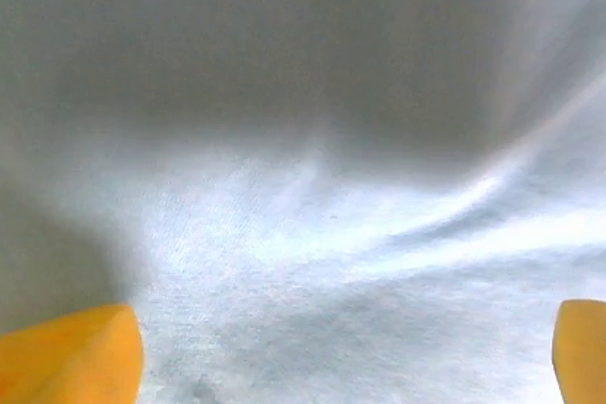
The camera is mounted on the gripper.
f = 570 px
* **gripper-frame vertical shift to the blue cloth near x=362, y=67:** 3 centimeters up
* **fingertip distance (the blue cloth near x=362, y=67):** 5 centimeters
